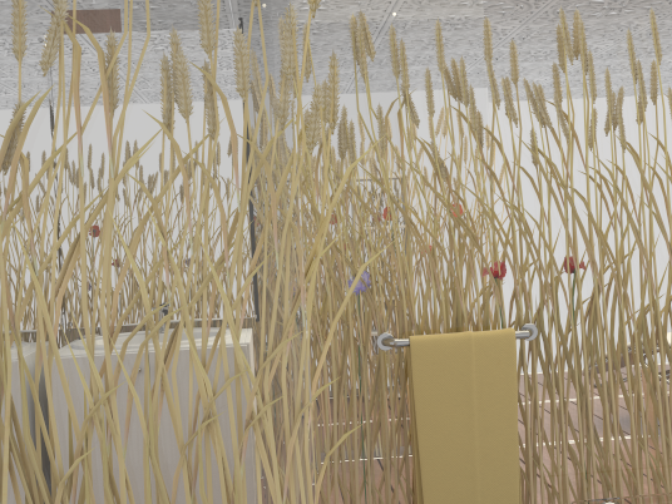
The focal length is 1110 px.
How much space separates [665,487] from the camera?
3046 mm

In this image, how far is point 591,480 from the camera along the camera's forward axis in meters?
3.03

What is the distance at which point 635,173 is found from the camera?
3023 millimetres

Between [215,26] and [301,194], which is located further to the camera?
[301,194]

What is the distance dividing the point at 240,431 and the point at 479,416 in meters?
1.32

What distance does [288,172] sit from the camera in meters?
1.72

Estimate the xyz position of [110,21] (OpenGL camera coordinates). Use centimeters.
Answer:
(-34, 35, -170)

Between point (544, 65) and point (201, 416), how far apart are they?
168 centimetres

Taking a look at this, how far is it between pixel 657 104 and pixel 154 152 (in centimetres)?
178

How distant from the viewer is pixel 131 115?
170 centimetres

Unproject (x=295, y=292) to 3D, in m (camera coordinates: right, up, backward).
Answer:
(-0.06, -0.06, -1.72)

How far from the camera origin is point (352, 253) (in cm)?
298

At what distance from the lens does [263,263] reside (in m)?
1.72

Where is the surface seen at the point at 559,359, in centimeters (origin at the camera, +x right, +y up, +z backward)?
(61, -29, -302)

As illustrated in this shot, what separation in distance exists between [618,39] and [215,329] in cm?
176

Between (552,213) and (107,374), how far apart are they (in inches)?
64.1

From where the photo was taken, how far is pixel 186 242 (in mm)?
1714

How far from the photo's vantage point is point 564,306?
3.02 m

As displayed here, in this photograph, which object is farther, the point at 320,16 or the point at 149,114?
the point at 320,16

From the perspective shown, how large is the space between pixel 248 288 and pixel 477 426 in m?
1.37

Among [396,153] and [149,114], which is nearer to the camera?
[149,114]
